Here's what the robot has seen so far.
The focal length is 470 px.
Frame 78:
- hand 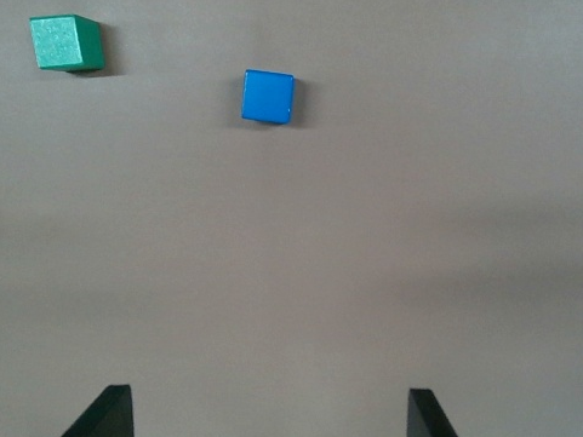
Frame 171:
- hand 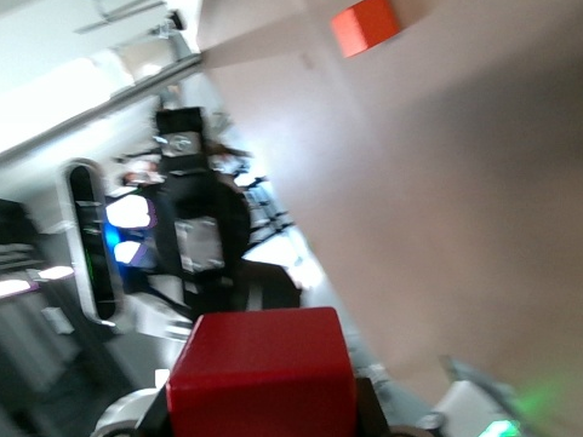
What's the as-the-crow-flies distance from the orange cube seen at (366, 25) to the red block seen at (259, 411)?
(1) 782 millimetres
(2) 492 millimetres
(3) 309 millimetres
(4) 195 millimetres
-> 2
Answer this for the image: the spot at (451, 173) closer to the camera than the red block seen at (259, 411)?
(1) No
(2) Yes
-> 1
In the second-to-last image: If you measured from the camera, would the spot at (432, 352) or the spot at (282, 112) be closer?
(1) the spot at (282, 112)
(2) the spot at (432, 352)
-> 1
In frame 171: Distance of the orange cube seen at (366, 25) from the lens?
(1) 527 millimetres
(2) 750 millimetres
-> 1
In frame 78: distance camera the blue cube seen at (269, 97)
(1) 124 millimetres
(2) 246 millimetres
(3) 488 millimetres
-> 3
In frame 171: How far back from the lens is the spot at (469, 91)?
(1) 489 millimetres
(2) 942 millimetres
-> 1
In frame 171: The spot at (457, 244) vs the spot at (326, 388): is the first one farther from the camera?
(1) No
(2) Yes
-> 2
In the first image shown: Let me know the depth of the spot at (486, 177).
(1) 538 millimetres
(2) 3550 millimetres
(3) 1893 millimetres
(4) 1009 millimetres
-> 1
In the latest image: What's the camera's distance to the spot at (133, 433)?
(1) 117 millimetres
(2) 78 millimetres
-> 1
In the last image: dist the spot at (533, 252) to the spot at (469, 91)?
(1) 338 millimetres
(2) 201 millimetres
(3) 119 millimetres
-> 2
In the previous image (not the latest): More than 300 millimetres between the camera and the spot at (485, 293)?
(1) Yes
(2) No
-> 1
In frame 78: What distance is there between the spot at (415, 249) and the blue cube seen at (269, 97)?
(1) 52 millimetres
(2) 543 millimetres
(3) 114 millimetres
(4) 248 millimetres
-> 4
